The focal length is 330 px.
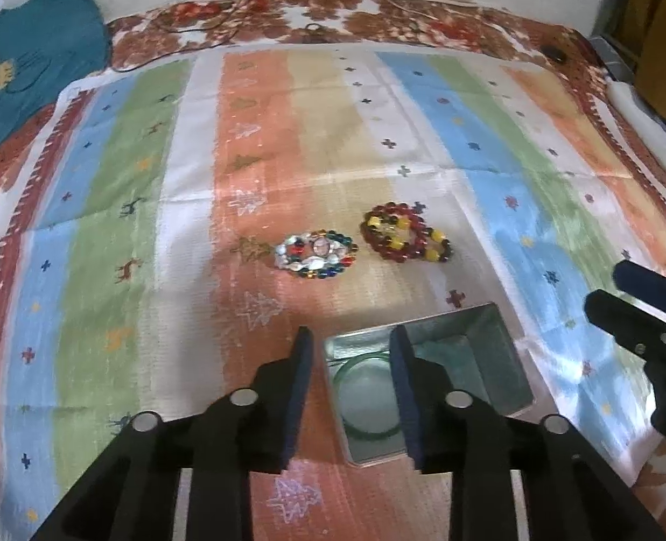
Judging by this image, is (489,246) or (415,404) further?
(489,246)

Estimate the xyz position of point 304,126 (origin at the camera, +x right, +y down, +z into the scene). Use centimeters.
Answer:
(-4.1, -19.9, 42.9)

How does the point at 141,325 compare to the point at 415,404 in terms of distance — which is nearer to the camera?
the point at 415,404

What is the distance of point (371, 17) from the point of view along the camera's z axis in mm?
656

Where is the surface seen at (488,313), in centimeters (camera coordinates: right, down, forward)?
(12.3, 3.5, 24.2)

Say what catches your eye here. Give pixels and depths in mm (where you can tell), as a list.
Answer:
- multicoloured stone bracelet (317, 254)
- metal tin (498, 332): 231 mm
- red-and-yellow bead bracelet (402, 238)
- white power strip (652, 132)
- green bangle (363, 426)
- teal garment (38, 47)

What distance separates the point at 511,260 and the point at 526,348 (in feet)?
0.36

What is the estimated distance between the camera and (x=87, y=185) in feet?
1.15

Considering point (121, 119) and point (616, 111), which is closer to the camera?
point (121, 119)

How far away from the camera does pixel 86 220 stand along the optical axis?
1.058ft

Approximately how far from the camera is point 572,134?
1.708ft

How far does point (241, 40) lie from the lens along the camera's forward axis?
57.8 centimetres

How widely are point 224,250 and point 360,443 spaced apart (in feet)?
0.72

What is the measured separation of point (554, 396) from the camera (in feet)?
0.83

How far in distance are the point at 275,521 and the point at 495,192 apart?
436 mm

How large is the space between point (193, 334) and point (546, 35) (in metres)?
1.24

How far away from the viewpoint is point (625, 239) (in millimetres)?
377

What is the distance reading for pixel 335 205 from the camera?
1.187 feet
